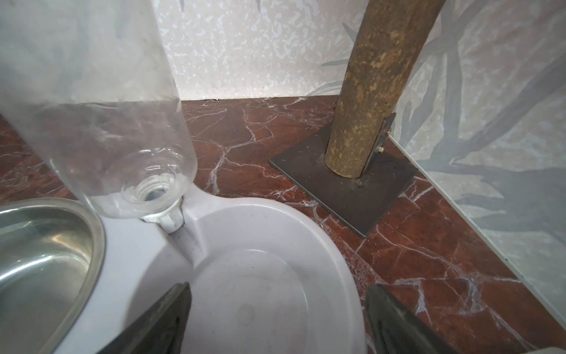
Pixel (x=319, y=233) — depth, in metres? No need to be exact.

0.15

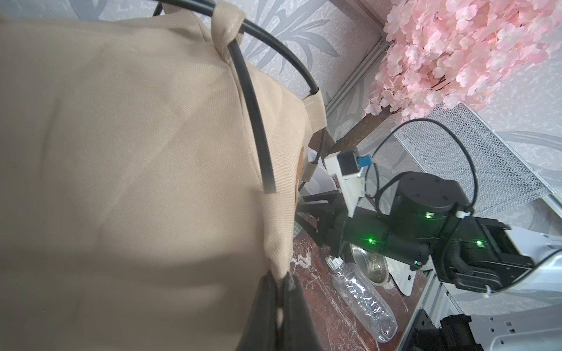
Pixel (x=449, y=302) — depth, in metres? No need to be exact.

0.67

